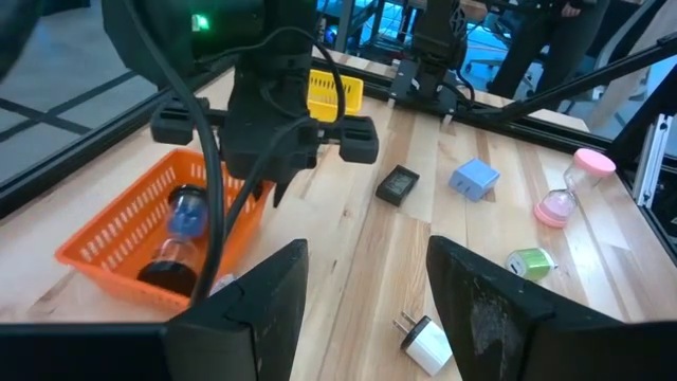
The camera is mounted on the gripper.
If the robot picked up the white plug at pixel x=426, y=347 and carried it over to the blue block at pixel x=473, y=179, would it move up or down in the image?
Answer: up
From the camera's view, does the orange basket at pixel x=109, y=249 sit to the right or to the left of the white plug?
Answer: left
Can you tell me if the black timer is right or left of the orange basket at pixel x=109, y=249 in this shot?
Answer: right
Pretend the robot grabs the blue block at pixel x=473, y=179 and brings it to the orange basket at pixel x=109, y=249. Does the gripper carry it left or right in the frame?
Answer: left
